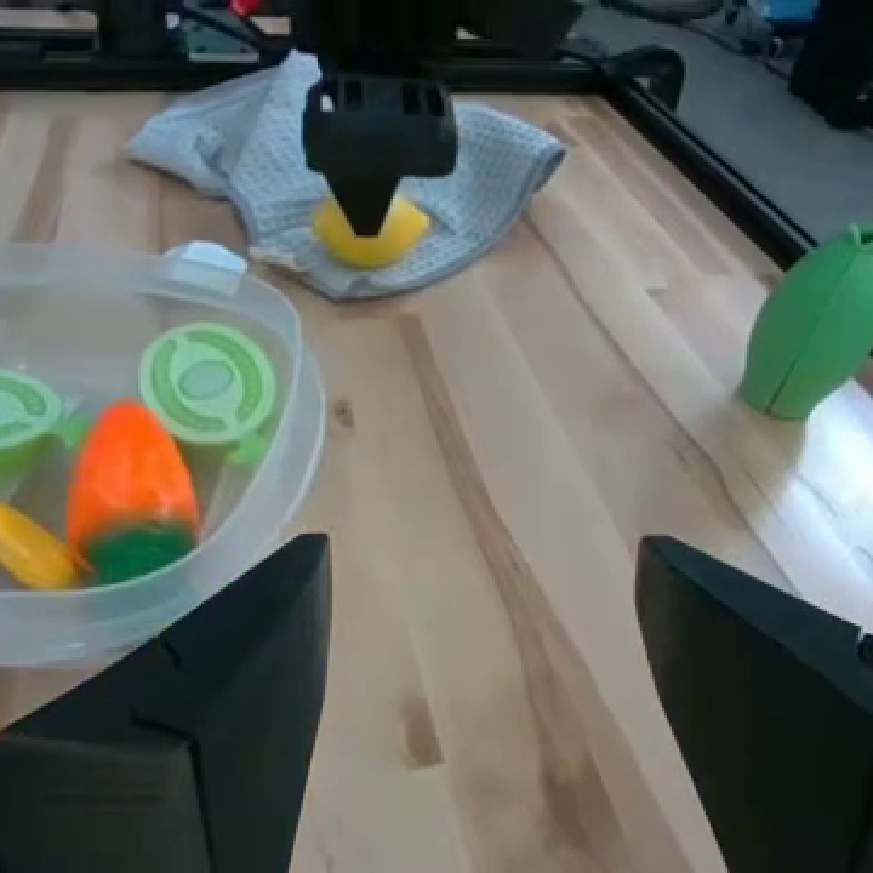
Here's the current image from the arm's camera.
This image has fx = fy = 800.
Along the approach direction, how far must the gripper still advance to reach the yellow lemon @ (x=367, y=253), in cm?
31.6 centimeters
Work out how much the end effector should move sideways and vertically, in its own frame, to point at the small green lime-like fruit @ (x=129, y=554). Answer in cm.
left 9.7 centimeters and down 5.6 centimeters
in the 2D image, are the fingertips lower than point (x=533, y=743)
no
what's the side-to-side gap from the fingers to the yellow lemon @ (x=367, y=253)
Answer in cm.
left 4.4 centimeters
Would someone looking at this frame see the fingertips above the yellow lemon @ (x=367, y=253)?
no
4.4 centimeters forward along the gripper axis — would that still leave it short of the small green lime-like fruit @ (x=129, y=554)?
yes
